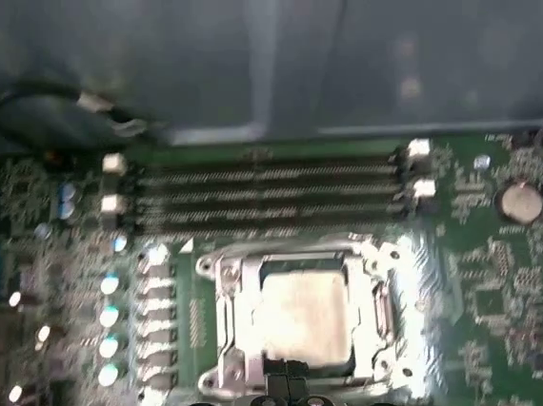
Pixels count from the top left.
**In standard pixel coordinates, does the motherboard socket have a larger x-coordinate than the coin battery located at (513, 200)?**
no

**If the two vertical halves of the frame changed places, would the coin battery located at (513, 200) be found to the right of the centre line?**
no

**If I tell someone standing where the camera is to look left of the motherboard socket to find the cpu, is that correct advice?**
no

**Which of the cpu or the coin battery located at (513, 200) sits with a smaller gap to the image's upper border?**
the coin battery

